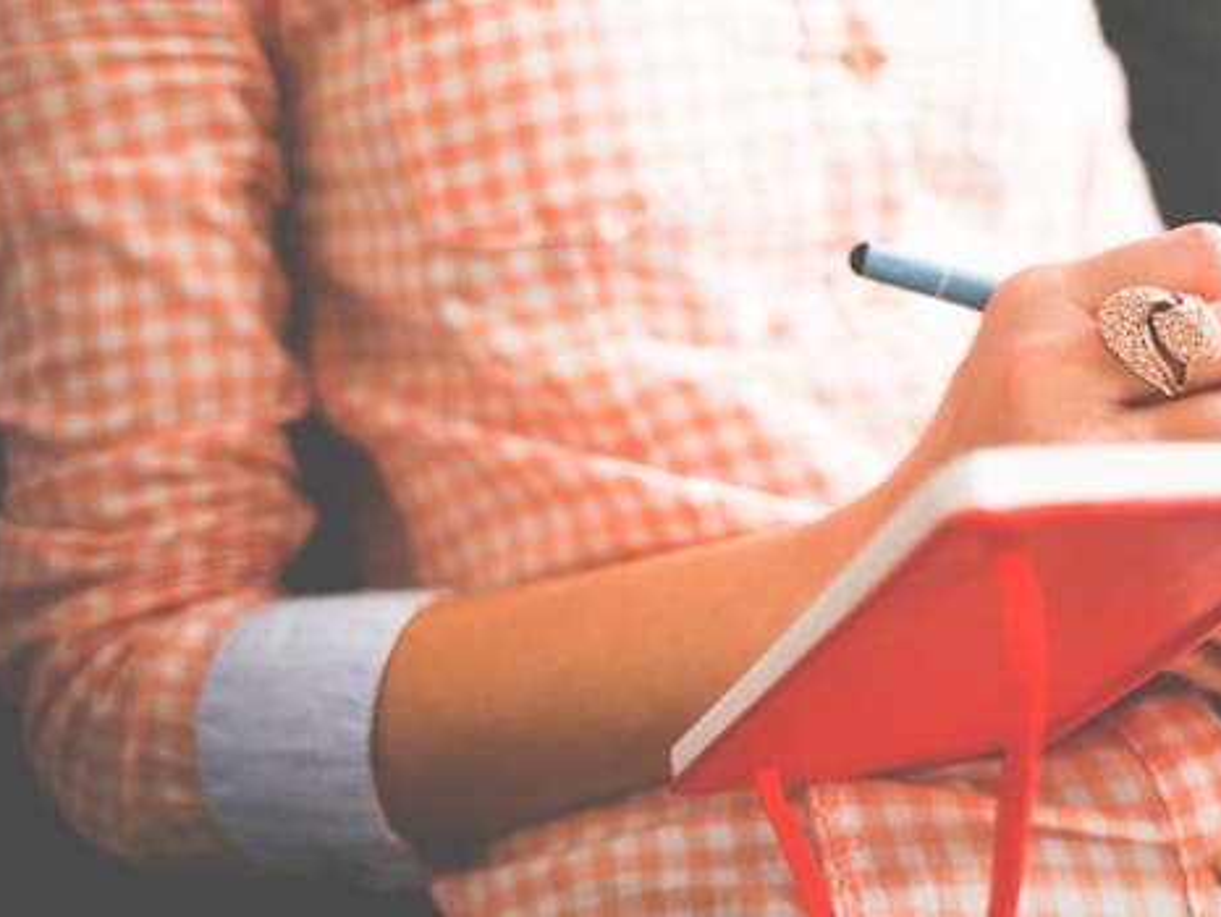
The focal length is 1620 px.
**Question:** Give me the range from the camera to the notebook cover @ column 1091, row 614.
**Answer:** Looks like 33.7 cm.

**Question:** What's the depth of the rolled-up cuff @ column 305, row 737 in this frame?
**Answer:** 46.3 cm or so.

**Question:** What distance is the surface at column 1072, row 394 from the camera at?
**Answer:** 36.6 cm from the camera.

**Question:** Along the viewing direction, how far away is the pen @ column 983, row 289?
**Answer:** Maybe 42.5 cm.

